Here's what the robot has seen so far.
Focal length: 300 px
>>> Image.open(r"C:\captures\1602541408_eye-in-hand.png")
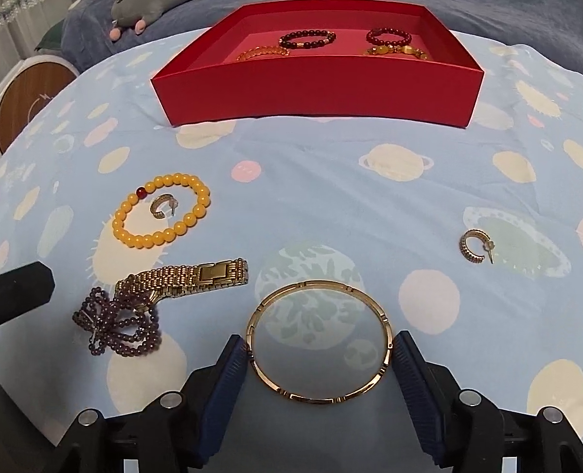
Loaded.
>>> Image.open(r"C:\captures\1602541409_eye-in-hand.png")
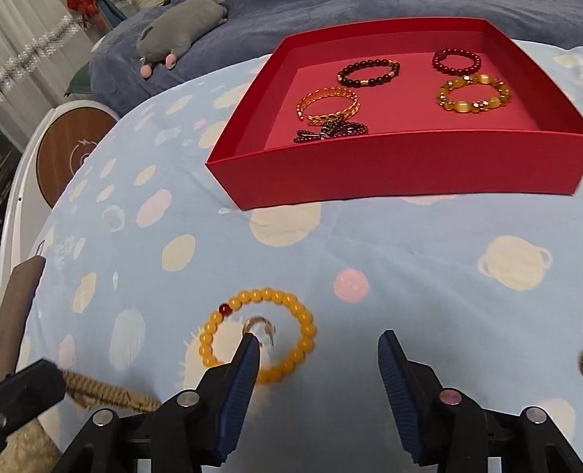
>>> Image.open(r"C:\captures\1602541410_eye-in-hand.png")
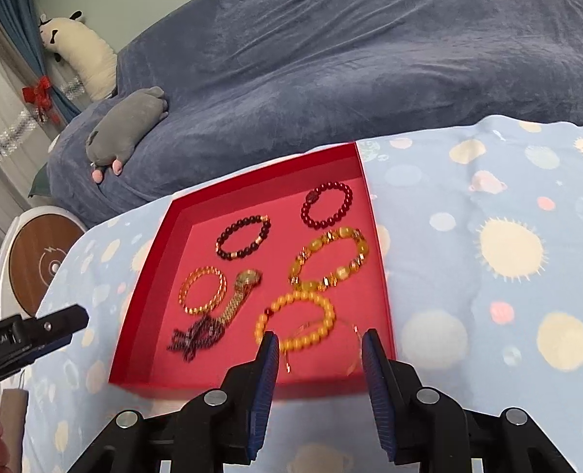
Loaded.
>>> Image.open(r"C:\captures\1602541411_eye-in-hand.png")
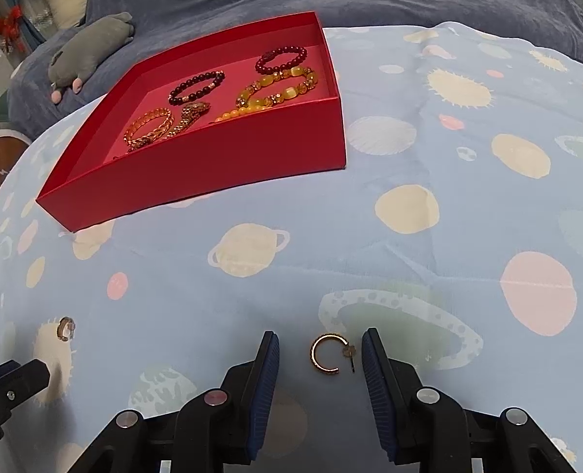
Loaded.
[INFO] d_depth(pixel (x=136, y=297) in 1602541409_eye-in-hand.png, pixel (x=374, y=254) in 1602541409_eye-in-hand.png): 53mm
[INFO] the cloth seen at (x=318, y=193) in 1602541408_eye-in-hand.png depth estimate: 165mm
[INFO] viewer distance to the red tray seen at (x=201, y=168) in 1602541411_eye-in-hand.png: 174mm
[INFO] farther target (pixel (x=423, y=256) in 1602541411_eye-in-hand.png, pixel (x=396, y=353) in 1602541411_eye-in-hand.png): pixel (x=423, y=256) in 1602541411_eye-in-hand.png
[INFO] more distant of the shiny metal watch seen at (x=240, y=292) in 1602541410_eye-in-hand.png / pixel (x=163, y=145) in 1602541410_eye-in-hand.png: pixel (x=163, y=145) in 1602541410_eye-in-hand.png
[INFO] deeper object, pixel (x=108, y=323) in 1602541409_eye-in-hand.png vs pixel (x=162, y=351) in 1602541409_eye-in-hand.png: pixel (x=108, y=323) in 1602541409_eye-in-hand.png
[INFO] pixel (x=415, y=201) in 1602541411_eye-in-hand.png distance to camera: 153mm
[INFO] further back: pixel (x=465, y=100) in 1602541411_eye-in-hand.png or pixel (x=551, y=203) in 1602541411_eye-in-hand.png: pixel (x=465, y=100) in 1602541411_eye-in-hand.png
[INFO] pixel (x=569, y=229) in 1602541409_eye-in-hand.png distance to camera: 120mm
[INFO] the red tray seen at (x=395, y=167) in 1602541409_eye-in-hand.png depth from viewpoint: 158mm
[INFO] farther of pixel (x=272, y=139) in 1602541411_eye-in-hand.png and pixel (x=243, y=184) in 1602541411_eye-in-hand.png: pixel (x=243, y=184) in 1602541411_eye-in-hand.png
